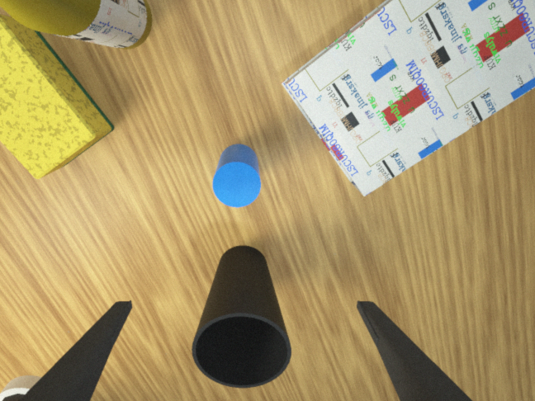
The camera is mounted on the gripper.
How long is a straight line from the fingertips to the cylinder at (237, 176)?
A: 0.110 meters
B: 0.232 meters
A
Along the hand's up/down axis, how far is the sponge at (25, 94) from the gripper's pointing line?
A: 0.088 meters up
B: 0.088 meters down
A
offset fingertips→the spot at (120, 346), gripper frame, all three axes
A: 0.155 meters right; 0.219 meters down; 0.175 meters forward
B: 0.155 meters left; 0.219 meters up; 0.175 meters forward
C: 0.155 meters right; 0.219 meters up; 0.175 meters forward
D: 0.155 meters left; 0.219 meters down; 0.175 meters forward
D
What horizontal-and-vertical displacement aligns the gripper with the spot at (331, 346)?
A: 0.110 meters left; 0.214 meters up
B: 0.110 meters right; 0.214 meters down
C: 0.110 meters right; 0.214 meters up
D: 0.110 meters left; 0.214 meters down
B
